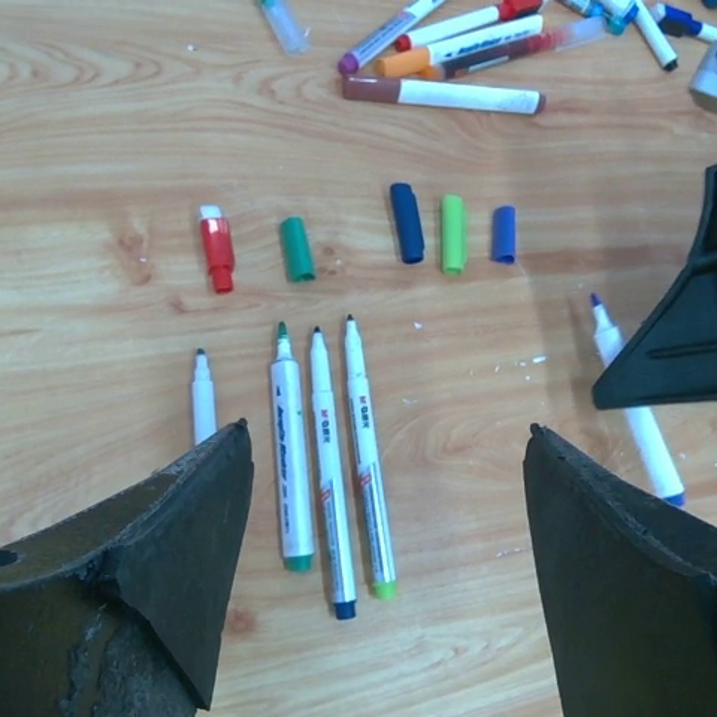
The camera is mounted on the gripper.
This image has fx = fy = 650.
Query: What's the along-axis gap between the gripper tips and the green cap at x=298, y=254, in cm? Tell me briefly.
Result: It's 15.5 cm.
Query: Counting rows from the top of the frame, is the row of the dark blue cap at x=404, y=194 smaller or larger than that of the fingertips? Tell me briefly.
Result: The row number is smaller for the dark blue cap at x=404, y=194.
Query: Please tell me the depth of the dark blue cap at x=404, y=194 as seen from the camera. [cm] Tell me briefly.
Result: 33.5 cm.
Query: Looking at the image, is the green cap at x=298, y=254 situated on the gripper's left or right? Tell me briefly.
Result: Going by the photo, left.
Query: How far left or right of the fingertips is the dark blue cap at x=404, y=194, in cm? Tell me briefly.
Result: For the dark blue cap at x=404, y=194: 0.5 cm to the right.
